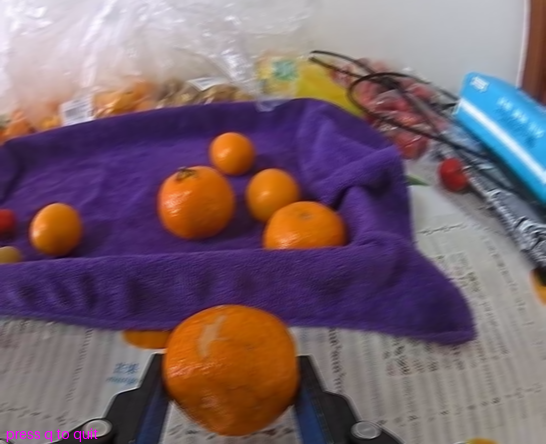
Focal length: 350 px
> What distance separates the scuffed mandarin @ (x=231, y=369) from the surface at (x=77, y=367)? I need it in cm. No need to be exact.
10 cm.
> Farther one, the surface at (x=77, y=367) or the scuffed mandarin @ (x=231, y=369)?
The surface at (x=77, y=367).
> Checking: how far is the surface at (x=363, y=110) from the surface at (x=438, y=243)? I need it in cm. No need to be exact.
14 cm.
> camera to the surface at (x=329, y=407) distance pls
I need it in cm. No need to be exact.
8 cm.
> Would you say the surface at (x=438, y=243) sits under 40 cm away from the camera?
Yes.
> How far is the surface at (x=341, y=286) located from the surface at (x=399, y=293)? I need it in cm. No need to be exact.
3 cm.
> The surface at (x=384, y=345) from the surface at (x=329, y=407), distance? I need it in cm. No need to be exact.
8 cm.
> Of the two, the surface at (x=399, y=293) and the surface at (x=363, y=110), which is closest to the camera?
The surface at (x=399, y=293).
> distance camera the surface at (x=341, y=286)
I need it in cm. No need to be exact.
15 cm.
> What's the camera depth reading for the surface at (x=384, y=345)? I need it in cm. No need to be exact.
15 cm.
